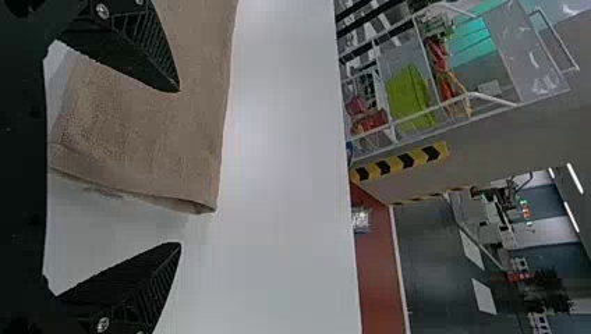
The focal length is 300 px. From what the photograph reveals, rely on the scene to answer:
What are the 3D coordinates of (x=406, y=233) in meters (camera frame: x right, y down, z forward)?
(1.210, 0.769, 3.441)

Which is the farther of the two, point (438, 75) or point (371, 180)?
point (371, 180)

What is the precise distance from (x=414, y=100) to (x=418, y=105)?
0.130 ft

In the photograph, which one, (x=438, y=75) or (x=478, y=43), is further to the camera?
(x=478, y=43)

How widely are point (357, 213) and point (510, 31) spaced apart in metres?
1.466

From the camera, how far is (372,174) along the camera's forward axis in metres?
2.522

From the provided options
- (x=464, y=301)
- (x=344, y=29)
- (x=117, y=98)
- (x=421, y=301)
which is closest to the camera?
(x=117, y=98)

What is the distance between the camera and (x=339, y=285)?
523 millimetres

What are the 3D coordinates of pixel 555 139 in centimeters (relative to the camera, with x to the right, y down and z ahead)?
(172.9, -17.6, 203.0)

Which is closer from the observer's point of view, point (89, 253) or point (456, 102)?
point (89, 253)

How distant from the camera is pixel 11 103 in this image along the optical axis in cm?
9.4

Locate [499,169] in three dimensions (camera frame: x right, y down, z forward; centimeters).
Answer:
(159.4, 2.7, 239.8)

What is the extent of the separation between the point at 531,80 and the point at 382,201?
167.6 cm

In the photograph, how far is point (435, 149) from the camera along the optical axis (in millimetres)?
2213

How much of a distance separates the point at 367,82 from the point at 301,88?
7.009 feet

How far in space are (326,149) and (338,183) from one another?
7.4 centimetres

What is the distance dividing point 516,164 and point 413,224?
5.310 feet

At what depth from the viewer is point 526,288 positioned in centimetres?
1061.5

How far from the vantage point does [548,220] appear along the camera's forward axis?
33.818 ft

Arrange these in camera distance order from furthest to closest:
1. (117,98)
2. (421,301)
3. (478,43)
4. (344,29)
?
(421,301) → (344,29) → (478,43) → (117,98)

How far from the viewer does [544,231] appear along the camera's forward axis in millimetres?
10360

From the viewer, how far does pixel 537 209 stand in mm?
10485

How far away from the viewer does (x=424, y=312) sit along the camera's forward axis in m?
3.150
